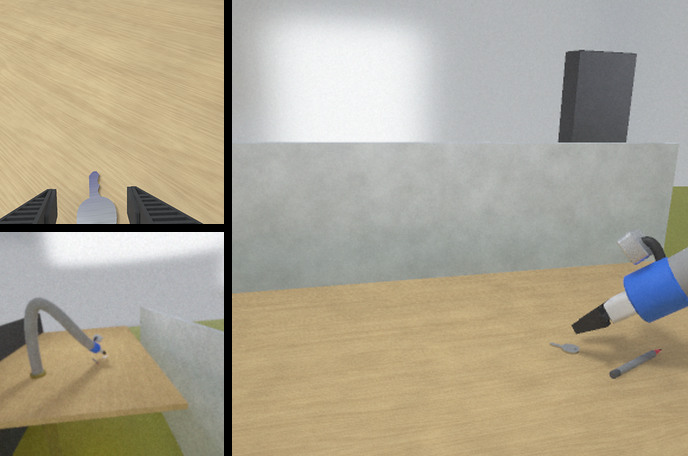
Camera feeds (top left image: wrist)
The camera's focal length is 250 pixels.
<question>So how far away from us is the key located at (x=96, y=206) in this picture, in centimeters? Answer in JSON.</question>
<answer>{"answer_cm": 15.4}</answer>
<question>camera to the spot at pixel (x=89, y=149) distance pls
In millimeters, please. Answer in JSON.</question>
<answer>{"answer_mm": 189}</answer>
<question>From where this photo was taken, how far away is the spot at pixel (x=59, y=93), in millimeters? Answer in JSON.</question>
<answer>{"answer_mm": 237}</answer>
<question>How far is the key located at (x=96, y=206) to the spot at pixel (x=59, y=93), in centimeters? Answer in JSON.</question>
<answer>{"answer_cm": 12.0}</answer>
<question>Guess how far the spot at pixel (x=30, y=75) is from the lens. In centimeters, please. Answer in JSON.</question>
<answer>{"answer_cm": 26.5}</answer>
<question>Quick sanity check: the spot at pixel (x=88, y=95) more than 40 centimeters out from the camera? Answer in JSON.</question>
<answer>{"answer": false}</answer>
